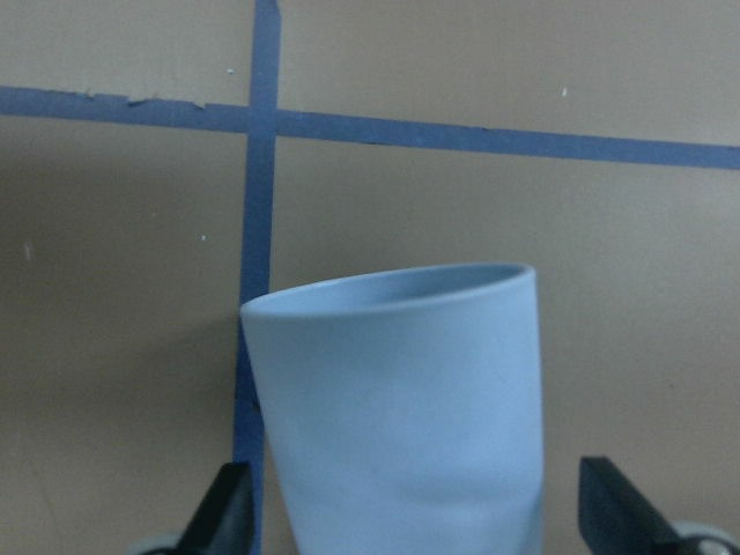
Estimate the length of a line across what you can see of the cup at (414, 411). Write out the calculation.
True size ~ 9.3 cm
Opposite edges: (264, 417), (541, 407)
Size in the image = sqrt((541 - 264)**2 + (417 - 407)**2) = 277 px
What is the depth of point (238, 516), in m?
0.13
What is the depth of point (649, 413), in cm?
20.4
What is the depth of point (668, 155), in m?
0.22
